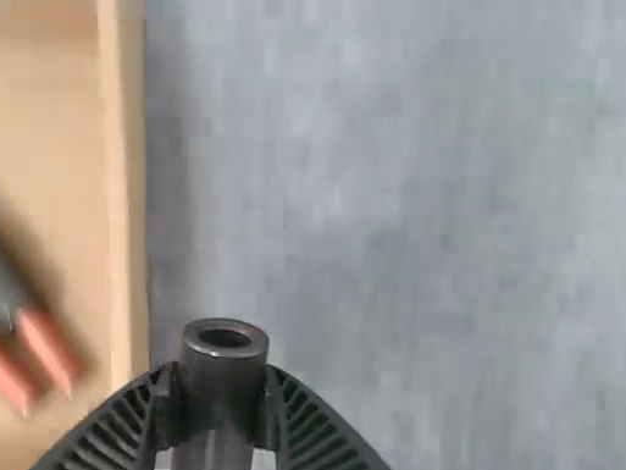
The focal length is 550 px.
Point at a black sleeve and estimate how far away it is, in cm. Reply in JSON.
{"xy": [216, 446], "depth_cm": 12.0}
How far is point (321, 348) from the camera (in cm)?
18.4
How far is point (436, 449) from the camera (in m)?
0.178
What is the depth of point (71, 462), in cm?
9.5
